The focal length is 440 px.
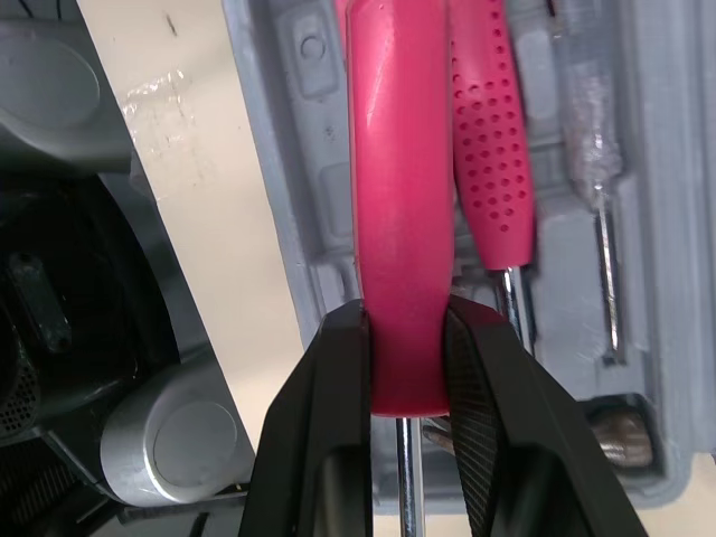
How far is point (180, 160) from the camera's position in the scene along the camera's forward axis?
0.175 meters

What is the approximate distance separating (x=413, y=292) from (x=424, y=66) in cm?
4.1

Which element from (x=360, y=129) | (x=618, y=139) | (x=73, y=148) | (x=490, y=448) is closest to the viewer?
(x=490, y=448)

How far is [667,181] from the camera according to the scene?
0.389ft

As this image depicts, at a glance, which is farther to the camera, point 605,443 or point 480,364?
point 605,443

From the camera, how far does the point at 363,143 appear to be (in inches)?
3.24

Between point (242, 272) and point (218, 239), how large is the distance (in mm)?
16

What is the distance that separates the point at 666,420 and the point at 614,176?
0.077 m

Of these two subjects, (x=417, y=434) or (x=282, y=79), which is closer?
(x=417, y=434)

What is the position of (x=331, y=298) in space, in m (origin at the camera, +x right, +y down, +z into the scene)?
(-0.010, 0.009, 0.156)

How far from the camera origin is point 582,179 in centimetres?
12.7

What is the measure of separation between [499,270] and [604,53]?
6.6 cm

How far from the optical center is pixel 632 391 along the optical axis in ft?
0.459

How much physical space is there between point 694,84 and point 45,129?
0.314 metres

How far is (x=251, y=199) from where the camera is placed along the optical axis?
0.170 m

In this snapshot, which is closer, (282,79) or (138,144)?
(282,79)

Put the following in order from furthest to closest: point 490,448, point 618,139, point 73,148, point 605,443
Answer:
1. point 73,148
2. point 605,443
3. point 618,139
4. point 490,448

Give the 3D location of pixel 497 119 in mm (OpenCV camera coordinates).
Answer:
(40, -44, 125)

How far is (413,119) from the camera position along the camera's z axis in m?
0.079

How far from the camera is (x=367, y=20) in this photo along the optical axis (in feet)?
0.257

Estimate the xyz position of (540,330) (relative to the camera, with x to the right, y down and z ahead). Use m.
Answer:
(0.058, 0.019, 0.139)

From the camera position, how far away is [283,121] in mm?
145

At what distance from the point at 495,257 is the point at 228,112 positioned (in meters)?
0.110
